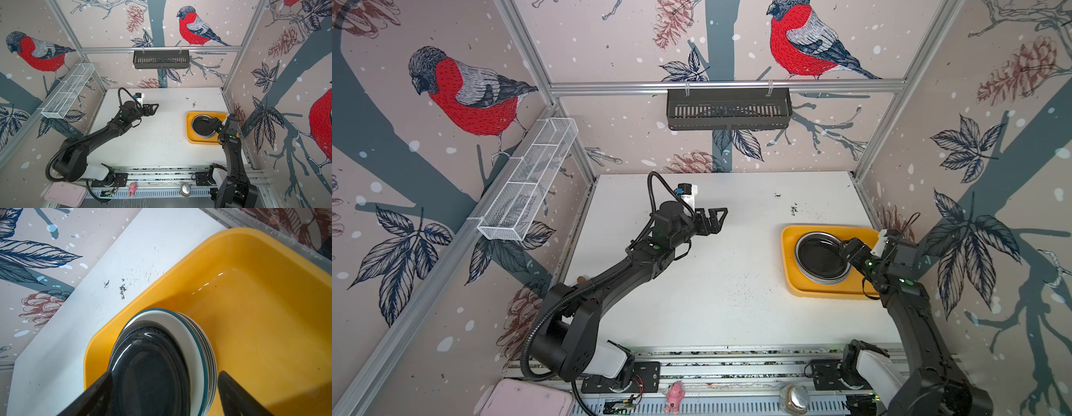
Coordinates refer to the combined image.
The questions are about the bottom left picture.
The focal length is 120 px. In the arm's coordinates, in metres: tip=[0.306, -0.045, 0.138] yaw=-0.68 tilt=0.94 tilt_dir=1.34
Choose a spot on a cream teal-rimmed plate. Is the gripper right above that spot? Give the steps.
Cream teal-rimmed plate: at (190, 334)
Going straight down, the gripper lands at: (188, 369)
Gap right in the image ≈ 0.005 m
Gap up in the image ≈ 0.040 m
Image right, in the arm's axes = (cos(yaw), sin(yaw)) = (cos(-0.68), sin(-0.68)) = (0.778, -0.629)
Image up, in the arm's axes = (-sin(yaw), cos(yaw)) = (0.629, 0.778)
Move = gap right * image right + gap up * image up = 0.005 * (0.778, -0.629) + 0.040 * (0.629, 0.778) = (0.029, 0.028) m
Goal = tip + move = (0.306, -0.045) + (0.029, 0.028) = (0.335, -0.017) m
Distance to move = sqrt(0.029^2 + 0.028^2) = 0.040 m
Lined up (within 0.02 m)? 0.040 >= 0.02, so no
